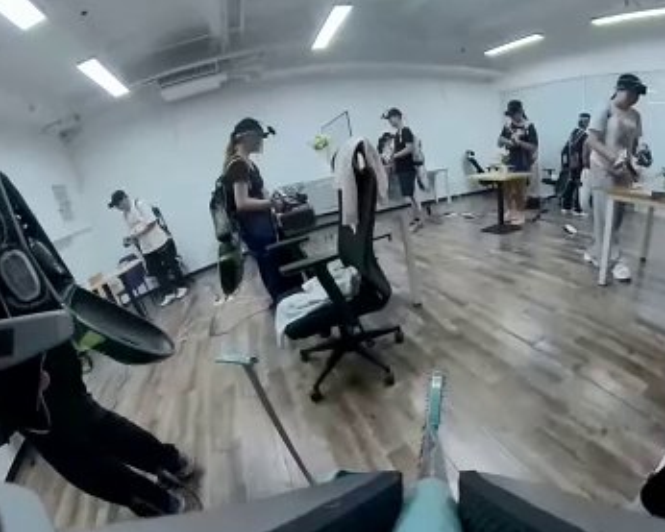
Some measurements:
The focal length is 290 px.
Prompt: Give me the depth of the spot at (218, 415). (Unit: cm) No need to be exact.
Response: Looks like 161 centimetres.

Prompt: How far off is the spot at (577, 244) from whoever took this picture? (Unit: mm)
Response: 2401 millimetres from the camera.

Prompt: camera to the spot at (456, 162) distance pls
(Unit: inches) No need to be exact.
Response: 229 inches or so.

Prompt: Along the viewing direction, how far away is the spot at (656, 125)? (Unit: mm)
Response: That's 2515 millimetres.

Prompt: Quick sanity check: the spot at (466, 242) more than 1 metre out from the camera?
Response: yes

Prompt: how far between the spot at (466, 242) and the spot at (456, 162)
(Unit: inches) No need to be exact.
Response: Roughly 136 inches.

